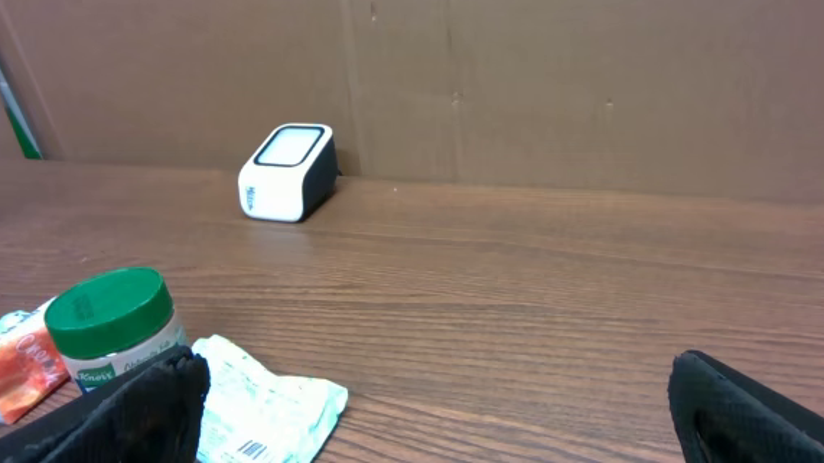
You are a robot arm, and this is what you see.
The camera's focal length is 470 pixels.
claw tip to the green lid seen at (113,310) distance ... 28 cm
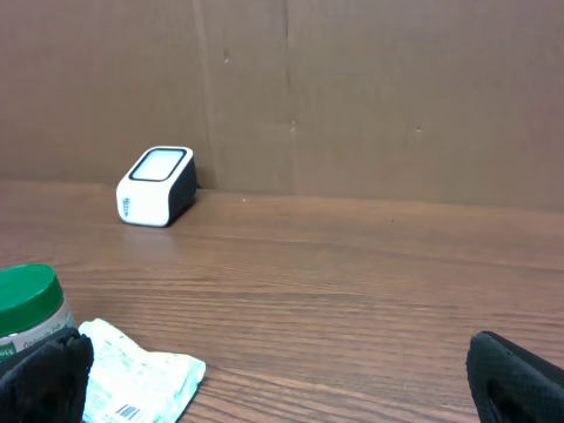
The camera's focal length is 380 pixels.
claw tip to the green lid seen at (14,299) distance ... 28 cm
